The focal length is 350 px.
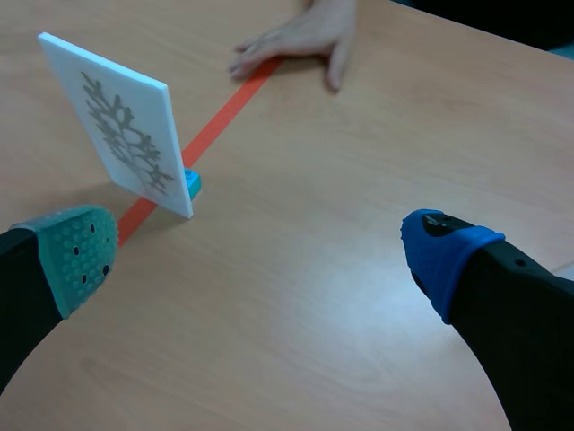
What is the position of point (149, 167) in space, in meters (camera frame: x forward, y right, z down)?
(0.285, -0.117, -0.038)

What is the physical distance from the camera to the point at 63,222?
0.086 m

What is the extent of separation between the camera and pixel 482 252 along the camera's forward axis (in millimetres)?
81

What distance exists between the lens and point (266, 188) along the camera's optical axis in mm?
352

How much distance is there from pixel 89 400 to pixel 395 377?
8.96 inches

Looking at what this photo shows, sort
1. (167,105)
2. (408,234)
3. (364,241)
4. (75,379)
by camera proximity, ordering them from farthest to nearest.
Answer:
(364,241) > (75,379) > (167,105) > (408,234)

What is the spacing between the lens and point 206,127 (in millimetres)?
388

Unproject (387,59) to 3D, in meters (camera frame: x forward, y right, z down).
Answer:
(0.469, 0.128, -0.207)

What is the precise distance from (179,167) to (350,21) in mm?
318

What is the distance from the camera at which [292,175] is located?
0.361 metres

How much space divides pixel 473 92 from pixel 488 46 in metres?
0.114

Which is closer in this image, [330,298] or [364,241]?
[330,298]

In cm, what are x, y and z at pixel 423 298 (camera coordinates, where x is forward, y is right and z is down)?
(30.3, 11.4, 7.4)

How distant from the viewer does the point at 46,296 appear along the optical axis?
0.271 ft

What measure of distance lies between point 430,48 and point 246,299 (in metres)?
0.428

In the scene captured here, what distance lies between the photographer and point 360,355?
0.908 ft

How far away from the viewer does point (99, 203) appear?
33.1 cm

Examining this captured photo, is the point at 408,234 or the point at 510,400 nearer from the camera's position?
the point at 510,400

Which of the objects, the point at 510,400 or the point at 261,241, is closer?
the point at 510,400

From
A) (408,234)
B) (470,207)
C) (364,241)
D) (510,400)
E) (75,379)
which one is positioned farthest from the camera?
(470,207)

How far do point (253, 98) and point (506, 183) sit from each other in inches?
11.73

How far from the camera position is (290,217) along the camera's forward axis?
0.336 m

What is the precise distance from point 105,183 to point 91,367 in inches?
6.70
